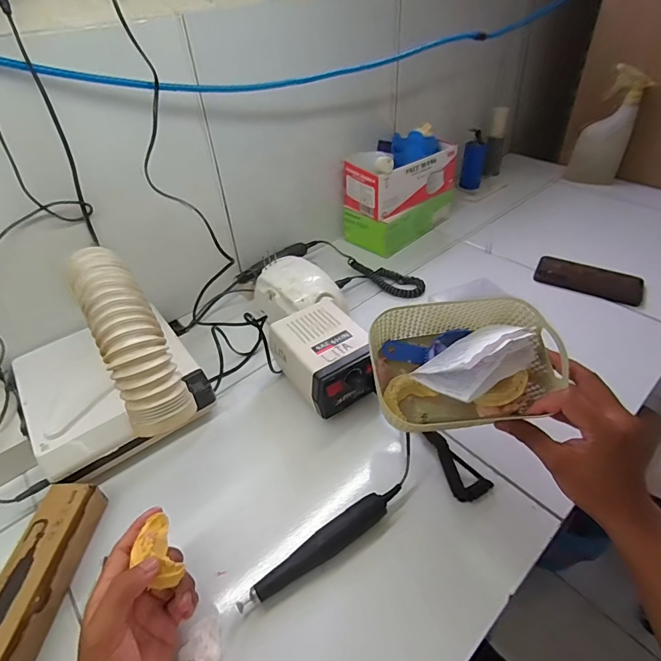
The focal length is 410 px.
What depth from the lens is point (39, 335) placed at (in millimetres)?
553

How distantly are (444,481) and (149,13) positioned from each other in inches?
24.95

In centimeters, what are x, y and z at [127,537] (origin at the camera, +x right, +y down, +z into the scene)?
(-18.0, 18.4, 36.7)

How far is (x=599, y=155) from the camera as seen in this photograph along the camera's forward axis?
3.250 ft

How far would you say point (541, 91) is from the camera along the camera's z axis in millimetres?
1038

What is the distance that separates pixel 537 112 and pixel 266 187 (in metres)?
0.736

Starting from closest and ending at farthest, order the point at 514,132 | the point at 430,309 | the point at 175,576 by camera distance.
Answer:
the point at 175,576, the point at 430,309, the point at 514,132

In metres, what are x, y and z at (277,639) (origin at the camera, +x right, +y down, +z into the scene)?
(-0.049, 0.284, 0.380)

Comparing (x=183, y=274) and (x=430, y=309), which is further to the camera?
(x=183, y=274)

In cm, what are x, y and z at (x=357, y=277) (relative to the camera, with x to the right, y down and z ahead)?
(4.7, -9.2, 71.8)

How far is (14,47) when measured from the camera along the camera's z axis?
403 mm

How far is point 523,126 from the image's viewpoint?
1094 mm

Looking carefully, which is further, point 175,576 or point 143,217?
point 143,217

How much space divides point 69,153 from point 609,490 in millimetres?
635

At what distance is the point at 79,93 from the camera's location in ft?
1.468

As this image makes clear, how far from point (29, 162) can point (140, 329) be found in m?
0.247

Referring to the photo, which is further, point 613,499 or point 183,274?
point 183,274

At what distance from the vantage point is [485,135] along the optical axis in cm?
100.6

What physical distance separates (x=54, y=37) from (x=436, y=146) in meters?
0.594

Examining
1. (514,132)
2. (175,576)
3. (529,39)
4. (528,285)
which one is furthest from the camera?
(514,132)

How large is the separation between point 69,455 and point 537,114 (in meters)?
1.238

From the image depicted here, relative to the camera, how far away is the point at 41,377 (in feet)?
1.718

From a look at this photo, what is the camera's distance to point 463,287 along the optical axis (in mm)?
684
